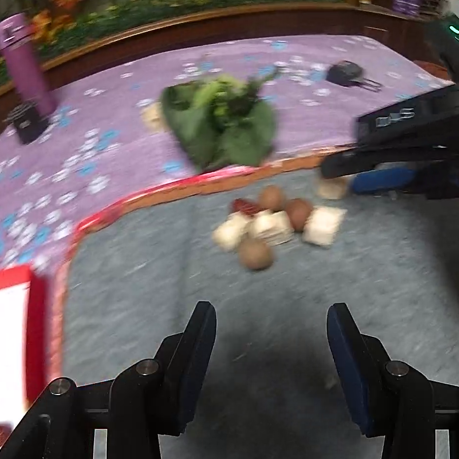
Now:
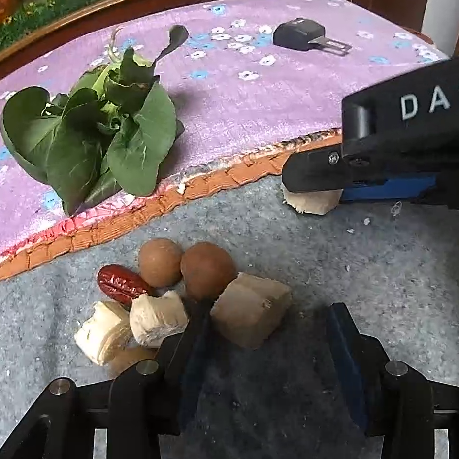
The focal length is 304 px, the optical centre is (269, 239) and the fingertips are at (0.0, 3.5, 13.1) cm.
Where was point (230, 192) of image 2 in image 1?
[306, 170]
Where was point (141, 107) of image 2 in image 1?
[247, 113]
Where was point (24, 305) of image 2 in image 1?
[160, 223]
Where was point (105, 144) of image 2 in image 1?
[218, 134]
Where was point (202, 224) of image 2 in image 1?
[293, 185]
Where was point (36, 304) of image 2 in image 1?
[172, 221]
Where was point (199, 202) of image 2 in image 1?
[289, 173]
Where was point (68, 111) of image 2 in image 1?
[204, 108]
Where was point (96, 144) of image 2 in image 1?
[214, 133]
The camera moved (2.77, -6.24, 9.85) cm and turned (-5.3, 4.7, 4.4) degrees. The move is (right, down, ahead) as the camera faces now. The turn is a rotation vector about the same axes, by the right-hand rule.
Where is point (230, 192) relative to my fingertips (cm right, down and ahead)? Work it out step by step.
Same point in image 1: (306, 170)
Lens distortion: small
Corrected for the turn = (306, 170) rotated by (5.3, -4.7, -4.4) degrees = (275, 138)
Disparity in y = 138 − 192 = -54 px
Pixels from centre = 138 − 239 = -101 px
Depth = (focal length × move down − pixels from centre × move ahead) ÷ disparity = (304 × (-6.24) − (-101) × 9.85) ÷ (-54) = (-1896.96 − (-994.85)) ÷ (-54) = -902.11 ÷ (-54) = 16.7 cm
Right of the camera = (x − centre x) × depth ÷ focal length = (230 − 269) × 16.7 ÷ 304 = -2.1 cm
Down from the camera = (y − centre y) × depth ÷ focal length = (192 − 239) × 16.7 ÷ 304 = -2.6 cm
Offset = (right, down, depth) − fingertips = (-2.1, -2.6, 16.7) − (0.0, 3.5, 13.1) = (-2.1, -6.1, 3.6) cm
Is that point where the fingertips would close? no
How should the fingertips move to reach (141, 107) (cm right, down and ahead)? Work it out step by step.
Same point in image 1: (247, 113)
Lens distortion: too large to triangulate
Depth ≈ 16.3 cm
Right of the camera ≈ -8.0 cm
Down from the camera ≈ -8.2 cm
Offset = (right, down, depth) − fingertips = (-8.0, -8.2, 16.3) − (0.0, 3.5, 13.1) = (-8.0, -11.7, 3.2) cm
Is that point where the fingertips would close? no
